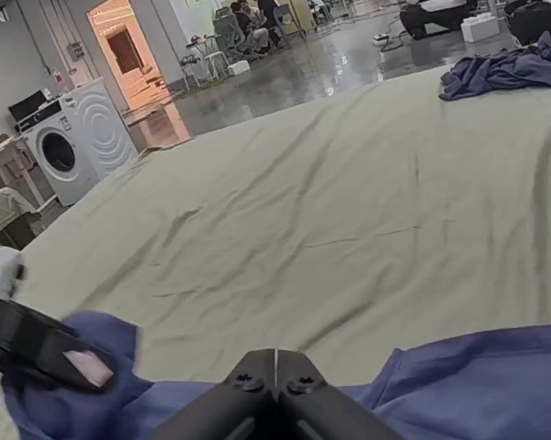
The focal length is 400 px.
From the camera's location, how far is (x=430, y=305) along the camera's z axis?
1.198 feet

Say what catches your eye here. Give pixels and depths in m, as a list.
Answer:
- shirt [499, 409]: 0.199 m

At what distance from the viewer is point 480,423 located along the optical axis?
7.86 inches

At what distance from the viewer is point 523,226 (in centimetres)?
39.5

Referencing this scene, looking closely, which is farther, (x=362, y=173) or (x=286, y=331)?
(x=362, y=173)

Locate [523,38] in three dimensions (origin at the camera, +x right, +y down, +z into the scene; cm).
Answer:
(160.8, -114.1, 210.2)

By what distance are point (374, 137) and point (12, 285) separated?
26.39 inches

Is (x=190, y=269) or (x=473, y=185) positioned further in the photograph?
(x=190, y=269)

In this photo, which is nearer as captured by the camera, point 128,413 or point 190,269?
point 128,413

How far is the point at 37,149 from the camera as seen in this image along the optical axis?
9.423 ft

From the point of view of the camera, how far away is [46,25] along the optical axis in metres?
6.441

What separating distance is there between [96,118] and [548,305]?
126.25 inches

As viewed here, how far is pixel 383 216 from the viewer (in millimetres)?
525

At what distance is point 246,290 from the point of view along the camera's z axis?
498mm

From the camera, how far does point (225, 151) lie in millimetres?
1066

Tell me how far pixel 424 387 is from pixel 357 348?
11.2 cm

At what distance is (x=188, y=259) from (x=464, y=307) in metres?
0.413

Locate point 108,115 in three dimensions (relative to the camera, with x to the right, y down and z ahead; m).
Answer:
(-1.371, -0.836, 3.040)
